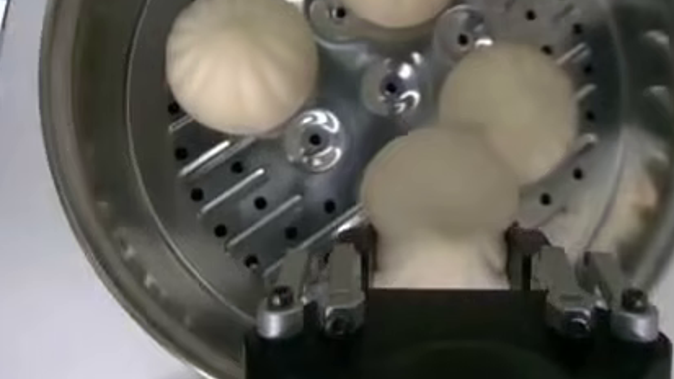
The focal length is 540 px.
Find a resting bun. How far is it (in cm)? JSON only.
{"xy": [508, 110], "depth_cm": 26.2}
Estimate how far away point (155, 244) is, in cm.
26.7
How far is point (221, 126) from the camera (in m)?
0.26
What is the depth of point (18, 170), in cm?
40.9
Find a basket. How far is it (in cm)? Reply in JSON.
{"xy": [237, 193], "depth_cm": 29.0}
